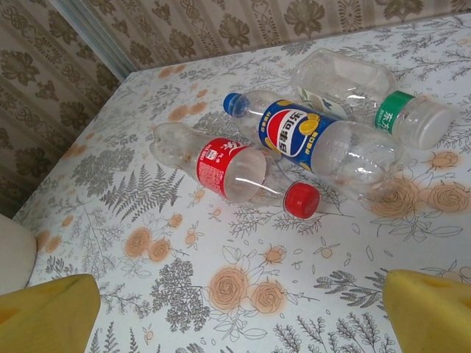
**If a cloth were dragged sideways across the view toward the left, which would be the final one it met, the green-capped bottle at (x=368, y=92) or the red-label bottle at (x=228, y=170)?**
the red-label bottle

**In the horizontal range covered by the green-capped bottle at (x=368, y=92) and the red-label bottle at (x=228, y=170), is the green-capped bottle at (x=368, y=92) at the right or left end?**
right

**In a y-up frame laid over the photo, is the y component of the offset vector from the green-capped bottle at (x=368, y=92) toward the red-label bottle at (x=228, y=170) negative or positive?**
negative

